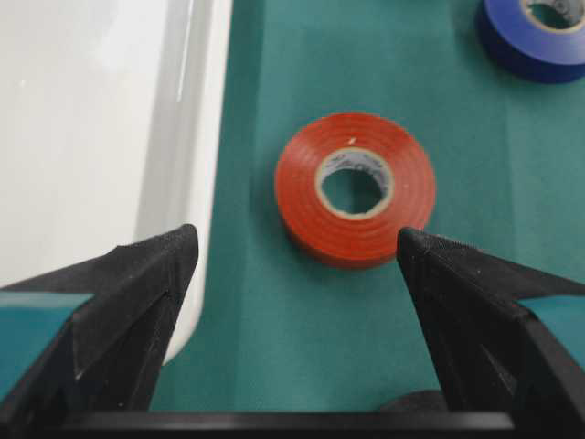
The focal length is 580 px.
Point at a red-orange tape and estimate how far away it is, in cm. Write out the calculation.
Position in the image: (345, 141)
Edges: (297, 242), (407, 133)
Apparent size = √((407 − 297)² + (242 − 133)²) = 155 px
True size ≈ 7.5 cm
Distance from the camera = focal length × true size ÷ apparent size = 580 × 7.5 ÷ 155 = 28.1 cm
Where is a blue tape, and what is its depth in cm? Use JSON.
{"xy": [539, 54], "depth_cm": 29.7}
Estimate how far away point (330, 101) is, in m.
0.30
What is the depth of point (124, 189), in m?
0.28
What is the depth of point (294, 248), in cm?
27.6
